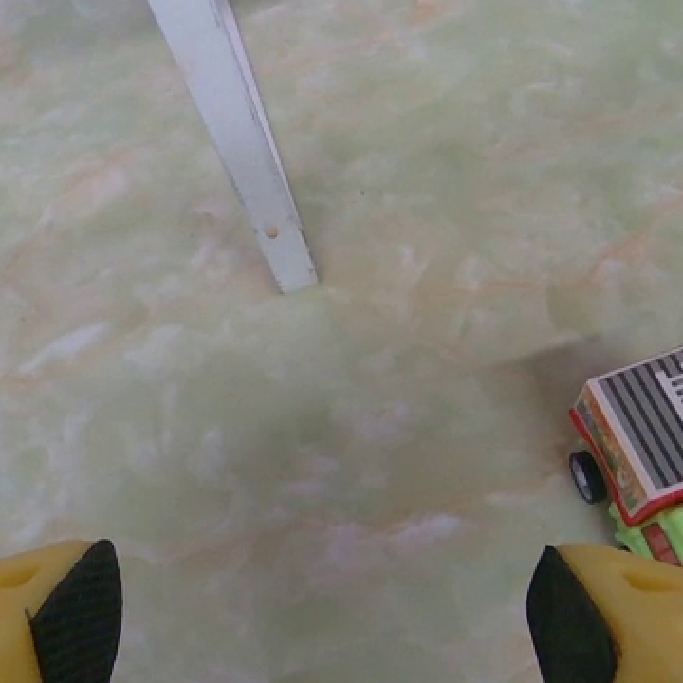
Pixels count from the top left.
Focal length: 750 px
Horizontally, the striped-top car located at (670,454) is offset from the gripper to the right.
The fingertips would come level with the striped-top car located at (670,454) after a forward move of 5 cm.
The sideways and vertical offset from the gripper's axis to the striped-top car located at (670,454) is 7 cm right and 3 cm down.
